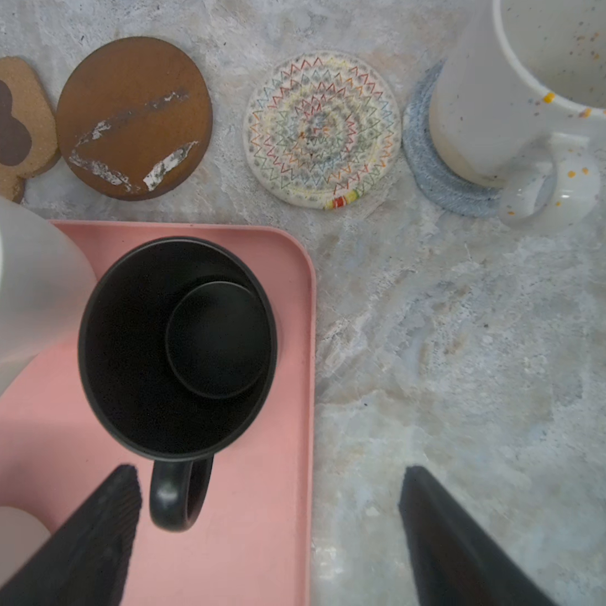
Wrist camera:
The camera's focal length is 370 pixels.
### Side offset from my fingertips to the black cup in cm? Format: JSON Positive means right.
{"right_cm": -6.4}

### If we only count the gripper's forward direction, how far is the black cup from the fingertips in cm? Format: JSON
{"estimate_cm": 13.8}

